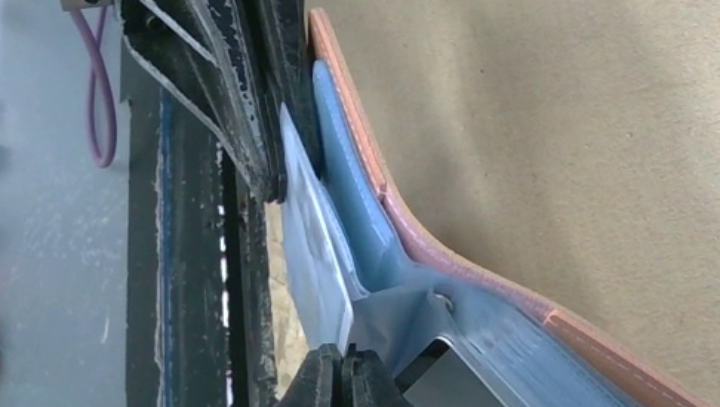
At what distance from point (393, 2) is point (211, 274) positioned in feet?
0.571

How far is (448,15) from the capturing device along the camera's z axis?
0.261 meters

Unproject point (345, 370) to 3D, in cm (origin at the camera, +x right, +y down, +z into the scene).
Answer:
(-0.3, 3.2, 12.3)

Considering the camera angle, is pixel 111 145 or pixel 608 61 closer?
pixel 608 61

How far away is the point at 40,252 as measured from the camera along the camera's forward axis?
0.567 meters

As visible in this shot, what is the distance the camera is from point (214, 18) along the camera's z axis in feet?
0.516

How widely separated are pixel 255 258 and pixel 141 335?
116mm

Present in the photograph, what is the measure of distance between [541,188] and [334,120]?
9.1 centimetres

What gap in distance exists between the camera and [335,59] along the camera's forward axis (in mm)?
162

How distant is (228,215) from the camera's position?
359mm

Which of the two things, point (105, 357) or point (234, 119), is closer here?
point (234, 119)

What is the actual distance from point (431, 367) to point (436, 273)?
0.080ft

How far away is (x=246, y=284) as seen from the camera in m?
0.335

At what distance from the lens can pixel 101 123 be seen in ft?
1.671

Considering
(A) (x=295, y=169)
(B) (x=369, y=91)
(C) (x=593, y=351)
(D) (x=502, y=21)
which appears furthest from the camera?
(B) (x=369, y=91)

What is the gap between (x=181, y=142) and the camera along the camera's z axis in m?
0.407

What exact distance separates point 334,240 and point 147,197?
1.026 feet

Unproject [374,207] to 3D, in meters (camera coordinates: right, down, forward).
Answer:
(0.003, 0.001, 0.138)

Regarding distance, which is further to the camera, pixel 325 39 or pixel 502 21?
pixel 502 21

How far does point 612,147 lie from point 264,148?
0.108 m

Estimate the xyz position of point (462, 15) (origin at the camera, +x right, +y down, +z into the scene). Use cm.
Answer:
(4.0, -7.3, 25.4)

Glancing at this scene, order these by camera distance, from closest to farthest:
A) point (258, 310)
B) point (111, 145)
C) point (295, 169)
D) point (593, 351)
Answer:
1. point (593, 351)
2. point (295, 169)
3. point (258, 310)
4. point (111, 145)

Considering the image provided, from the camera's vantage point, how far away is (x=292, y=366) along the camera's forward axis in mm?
294
